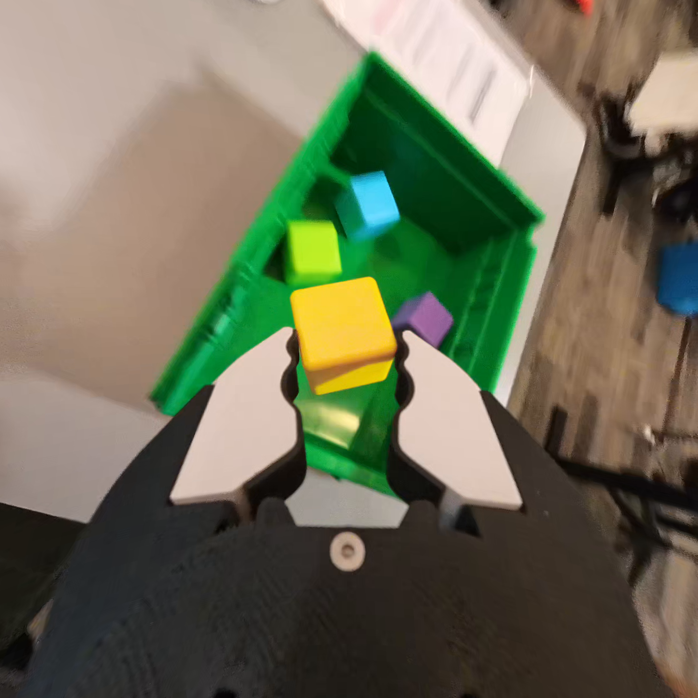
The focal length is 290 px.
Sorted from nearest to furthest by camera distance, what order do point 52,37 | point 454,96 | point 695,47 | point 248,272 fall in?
1. point 248,272
2. point 52,37
3. point 454,96
4. point 695,47

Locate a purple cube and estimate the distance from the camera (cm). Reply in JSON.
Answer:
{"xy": [426, 319], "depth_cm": 28.5}

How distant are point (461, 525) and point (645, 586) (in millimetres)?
2752

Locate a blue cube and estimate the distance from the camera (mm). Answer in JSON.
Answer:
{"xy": [372, 204], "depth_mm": 270}

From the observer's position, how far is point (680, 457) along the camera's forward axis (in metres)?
1.966

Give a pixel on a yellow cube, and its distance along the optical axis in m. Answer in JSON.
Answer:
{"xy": [341, 327], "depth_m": 0.127}

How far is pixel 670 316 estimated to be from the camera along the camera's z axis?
2046mm

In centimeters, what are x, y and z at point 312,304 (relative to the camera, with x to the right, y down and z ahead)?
(-1.6, -2.0, 13.2)

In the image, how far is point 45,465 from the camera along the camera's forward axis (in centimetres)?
20.1

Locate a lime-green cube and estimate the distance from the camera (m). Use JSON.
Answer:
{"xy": [311, 251], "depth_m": 0.242}

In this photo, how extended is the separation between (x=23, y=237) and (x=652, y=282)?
2910 millimetres

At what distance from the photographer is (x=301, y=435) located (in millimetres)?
77

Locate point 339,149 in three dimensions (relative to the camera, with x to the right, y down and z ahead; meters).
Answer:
(-0.009, -0.198, 0.290)

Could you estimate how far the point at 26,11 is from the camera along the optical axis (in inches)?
8.46

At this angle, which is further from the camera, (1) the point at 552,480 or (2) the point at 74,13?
(2) the point at 74,13

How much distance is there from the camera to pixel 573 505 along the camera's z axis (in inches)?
2.45

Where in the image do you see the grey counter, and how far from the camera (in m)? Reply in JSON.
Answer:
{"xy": [94, 189], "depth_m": 0.223}

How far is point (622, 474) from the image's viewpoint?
1155 mm

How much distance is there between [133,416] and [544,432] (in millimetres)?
1700

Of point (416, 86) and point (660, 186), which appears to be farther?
point (660, 186)

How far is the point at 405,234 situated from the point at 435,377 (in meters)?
0.276

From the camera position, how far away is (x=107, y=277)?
0.223 m

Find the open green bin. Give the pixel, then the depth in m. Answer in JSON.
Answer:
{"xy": [434, 181], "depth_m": 0.285}
